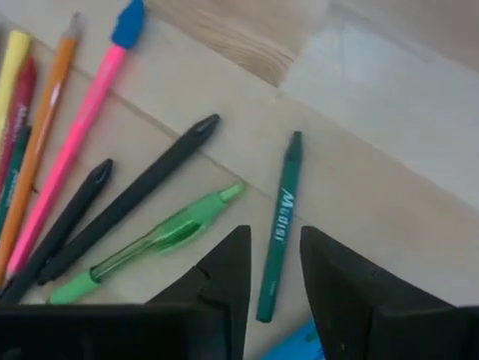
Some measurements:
Query: If the green pen @ (x=287, y=191) were slid straight toward the black pen @ (x=192, y=140), would it move left or right across the image?
1: right
2: left
Result: 2: left
Query: Would the green pencil @ (x=3, y=204) be in the half of this photo touching the neighbouring image if the neighbour went on the right?
1: no
2: yes
Result: 1: no
Query: If this photo were mirrored horizontally, which would appear on the right, the green pencil @ (x=3, y=204) or the black pen @ (x=192, y=140)?
1: the black pen
2: the green pencil
Result: 2: the green pencil
